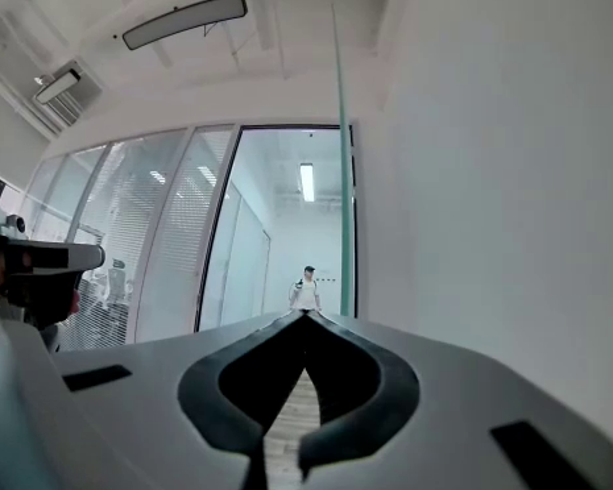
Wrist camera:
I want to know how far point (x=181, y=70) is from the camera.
Maybe 67.7 inches.
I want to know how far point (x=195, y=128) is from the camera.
Maybe 55.6 inches.
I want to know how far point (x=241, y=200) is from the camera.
Maybe 108.9 inches.
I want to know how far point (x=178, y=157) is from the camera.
Maybe 52.5 inches.
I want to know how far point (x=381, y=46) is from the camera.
Maybe 57.2 inches.
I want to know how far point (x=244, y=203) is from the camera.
Maybe 113.5 inches.
